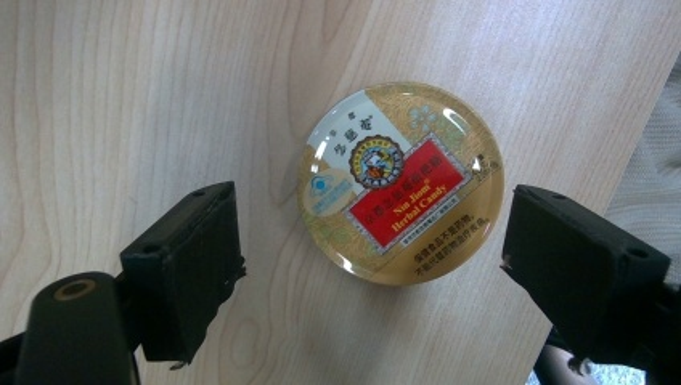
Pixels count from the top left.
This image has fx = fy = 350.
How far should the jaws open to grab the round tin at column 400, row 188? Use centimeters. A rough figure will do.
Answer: 7 cm
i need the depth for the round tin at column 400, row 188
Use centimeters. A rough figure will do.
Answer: 12 cm
